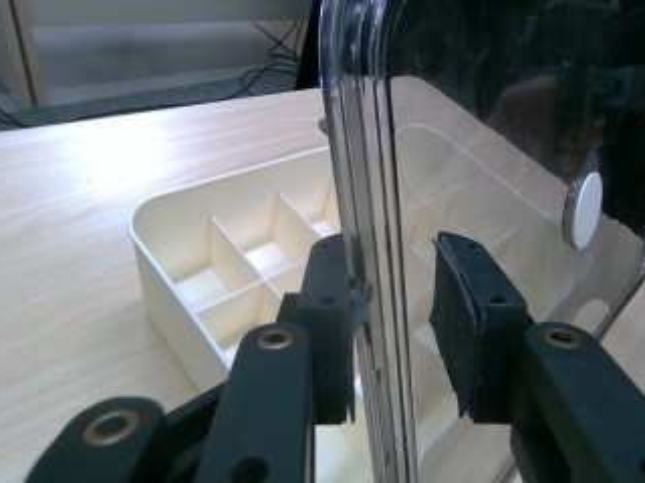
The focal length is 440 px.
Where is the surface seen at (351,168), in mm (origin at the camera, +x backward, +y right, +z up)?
(-79, 5, 13)

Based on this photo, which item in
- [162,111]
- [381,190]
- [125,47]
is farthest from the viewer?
[125,47]

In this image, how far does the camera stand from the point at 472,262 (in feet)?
0.296

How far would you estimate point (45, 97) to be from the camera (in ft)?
4.558

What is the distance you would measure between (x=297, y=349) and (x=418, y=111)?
8.4 centimetres

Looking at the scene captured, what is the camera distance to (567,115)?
0.692 feet

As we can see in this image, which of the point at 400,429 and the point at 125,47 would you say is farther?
the point at 125,47

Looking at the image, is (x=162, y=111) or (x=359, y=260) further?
(x=162, y=111)

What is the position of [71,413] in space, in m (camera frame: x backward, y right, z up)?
(-0.244, -0.135, -0.093)

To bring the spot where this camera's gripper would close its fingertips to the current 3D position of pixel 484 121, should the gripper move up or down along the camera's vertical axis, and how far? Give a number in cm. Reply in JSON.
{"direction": "up", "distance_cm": 5.4}

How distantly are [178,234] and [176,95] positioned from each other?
1.496 metres

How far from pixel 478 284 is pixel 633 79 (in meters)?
0.250

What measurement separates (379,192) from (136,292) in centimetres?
26.5

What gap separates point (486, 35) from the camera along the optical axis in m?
0.157

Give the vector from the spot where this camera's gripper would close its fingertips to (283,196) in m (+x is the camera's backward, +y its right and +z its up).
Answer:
(-0.217, -0.046, 0.041)

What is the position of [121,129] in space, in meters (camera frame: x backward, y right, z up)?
(-0.412, -0.183, 0.102)

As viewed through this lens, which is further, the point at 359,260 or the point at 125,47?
the point at 125,47

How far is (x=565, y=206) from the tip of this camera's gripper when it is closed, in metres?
0.165

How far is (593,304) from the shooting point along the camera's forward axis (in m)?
0.258

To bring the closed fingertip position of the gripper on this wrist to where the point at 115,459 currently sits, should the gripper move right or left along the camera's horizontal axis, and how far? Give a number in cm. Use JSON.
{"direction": "left", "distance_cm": 4.1}

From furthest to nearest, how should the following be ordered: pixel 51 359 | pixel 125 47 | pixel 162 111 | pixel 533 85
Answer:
pixel 125 47 → pixel 162 111 → pixel 51 359 → pixel 533 85

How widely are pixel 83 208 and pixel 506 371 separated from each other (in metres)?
0.343

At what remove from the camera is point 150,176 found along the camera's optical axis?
38.2 centimetres

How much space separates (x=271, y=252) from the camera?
0.352 metres

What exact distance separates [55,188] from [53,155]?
0.039 m

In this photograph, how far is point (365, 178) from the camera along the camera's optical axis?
79mm

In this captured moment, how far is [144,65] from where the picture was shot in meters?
1.630
